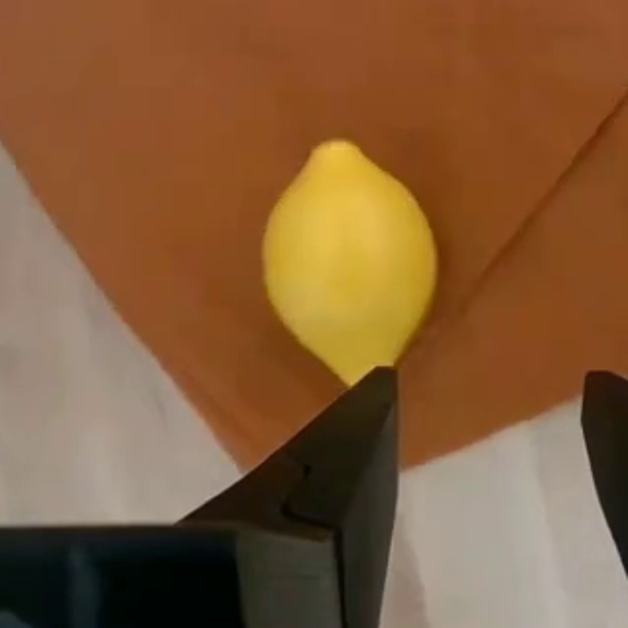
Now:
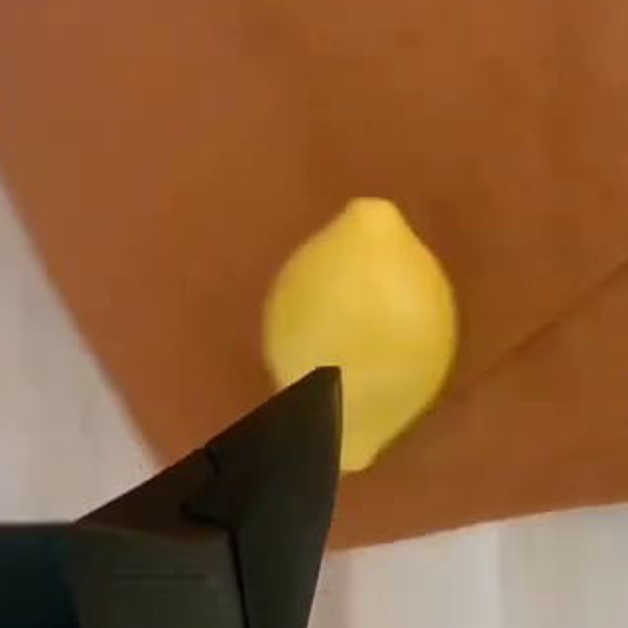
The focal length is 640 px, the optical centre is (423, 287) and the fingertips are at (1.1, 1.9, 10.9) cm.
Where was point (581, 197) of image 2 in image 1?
[525, 101]
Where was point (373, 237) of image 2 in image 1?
[337, 176]
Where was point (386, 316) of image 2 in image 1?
[365, 247]
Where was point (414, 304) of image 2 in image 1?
[389, 230]
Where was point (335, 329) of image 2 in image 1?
[324, 268]
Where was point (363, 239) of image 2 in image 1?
[329, 180]
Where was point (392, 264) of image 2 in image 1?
[360, 197]
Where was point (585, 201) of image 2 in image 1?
[530, 104]
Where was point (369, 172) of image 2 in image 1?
[330, 120]
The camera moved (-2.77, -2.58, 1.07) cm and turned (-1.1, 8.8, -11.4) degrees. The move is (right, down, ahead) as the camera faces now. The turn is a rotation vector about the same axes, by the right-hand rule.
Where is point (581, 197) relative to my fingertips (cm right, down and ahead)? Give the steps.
Match in image 1: (525, 101)
Lens distortion: small
Corrected for the turn = (525, 101) rotated by (1.1, -8.8, 11.4) degrees = (462, 105)
Parallax in x = 462 - 581 = -119 px
Pixels from centre = 462 - 423 = 39 px
Depth = (focal length · move right - pixels from centre · move ahead) / parallax = (640 · (-2.77) - 39 · 1.07) / (-119) = (-1772.8 - 41.73) / (-119) = -1814.53 / (-119) = 15.2 cm
Right of the camera = (x - centre x) · depth / focal length = (581 - 423) · 15.2 / 640 = 3.8 cm
Down from the camera = (y - centre y) · depth / focal length = (197 - 287) · 15.2 / 640 = -2.1 cm
Offset = (right, down, depth) - fingertips = (3.8, -2.1, 15.2) - (1.1, 1.9, 10.9) = (2.7, -4.0, 4.3) cm
If I closed now, would that point be between the fingertips? no
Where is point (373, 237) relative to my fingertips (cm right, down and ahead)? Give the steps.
Match in image 1: (337, 176)
Lens distortion: small
Corrected for the turn = (337, 176) rotated by (1.1, -8.8, 11.4) degrees = (260, 134)
Parallax in x = 260 - 373 = -113 px
Pixels from centre = 260 - 423 = -163 px
Depth = (focal length · move right - pixels from centre · move ahead) / parallax = (640 · (-2.77) - (-163) · 1.07) / (-113) = (-1772.8 - (-174.41)) / (-113) = -1598.39 / (-113) = 14.1 cm
Right of the camera = (x - centre x) · depth / focal length = (373 - 423) · 14.1 / 640 = -1.1 cm
Down from the camera = (y - centre y) · depth / focal length = (237 - 287) · 14.1 / 640 = -1.1 cm
Offset = (right, down, depth) - fingertips = (-1.1, -1.1, 14.1) - (1.1, 1.9, 10.9) = (-2.2, -3.0, 3.2) cm
If I closed now, would that point be between the fingertips? no
